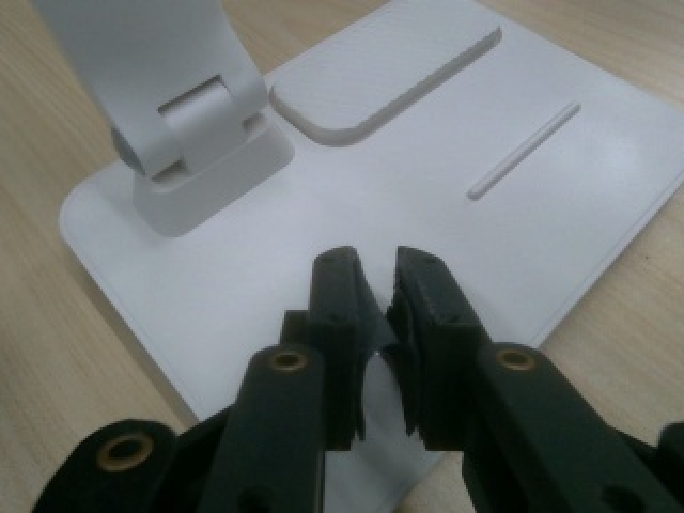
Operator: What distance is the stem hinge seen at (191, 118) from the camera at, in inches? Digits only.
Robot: 4.3
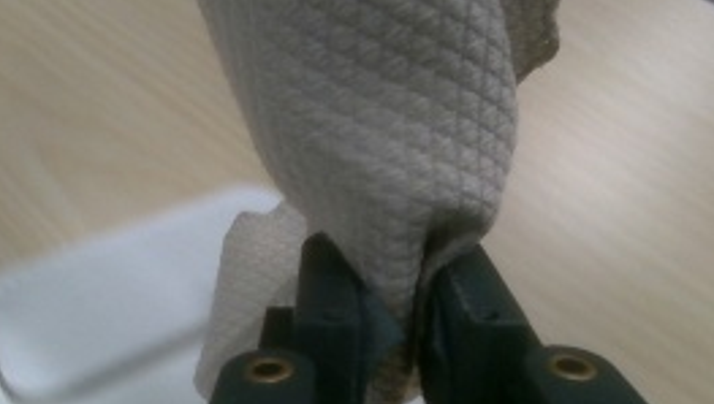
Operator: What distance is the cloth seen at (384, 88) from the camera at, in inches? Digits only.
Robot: 3.1
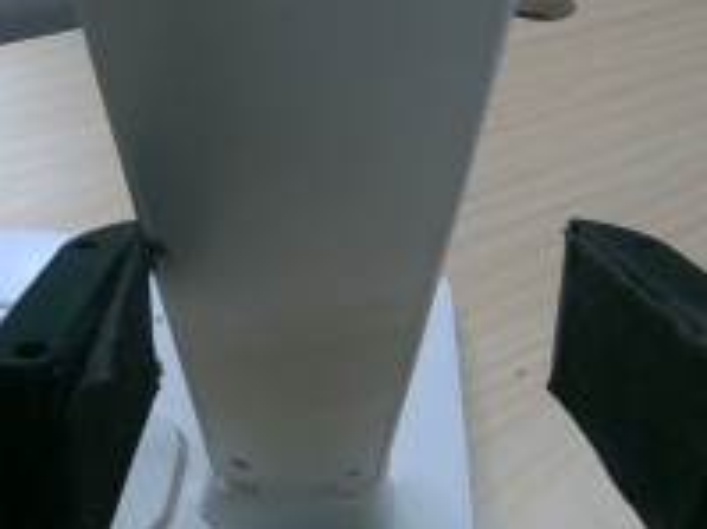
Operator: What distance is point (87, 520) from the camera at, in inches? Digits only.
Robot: 2.9
